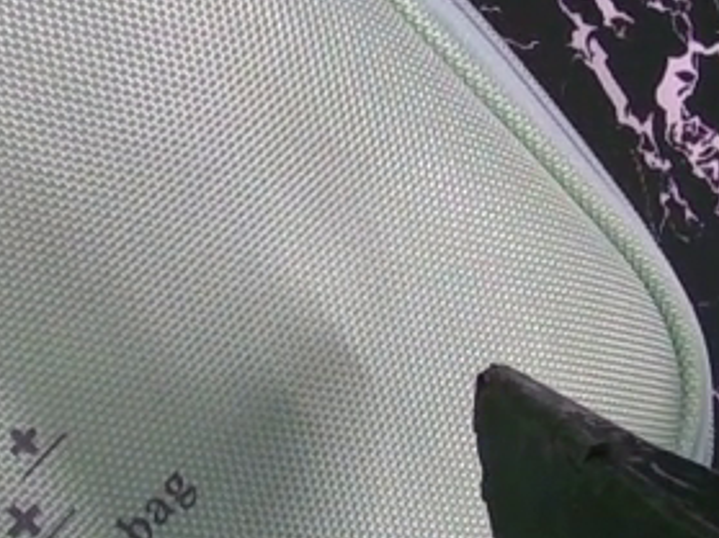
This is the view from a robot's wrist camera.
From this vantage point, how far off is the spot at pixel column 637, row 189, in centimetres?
34.3 cm
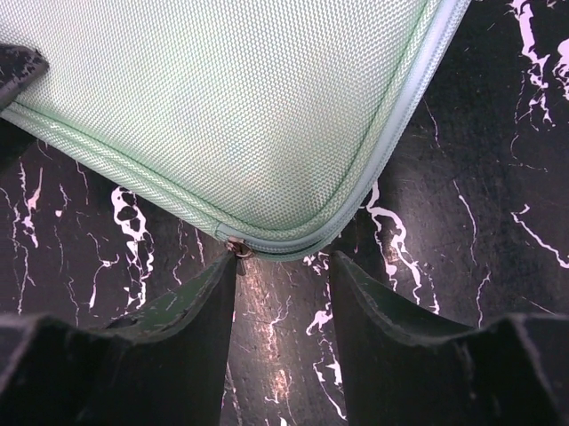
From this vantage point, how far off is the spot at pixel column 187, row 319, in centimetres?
7.8 cm
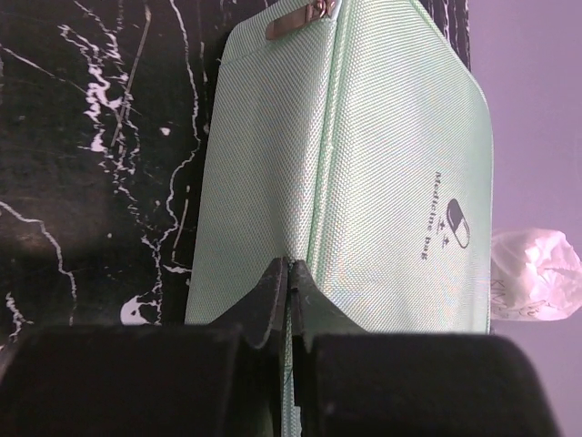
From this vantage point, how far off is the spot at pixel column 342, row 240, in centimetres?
14.8 cm
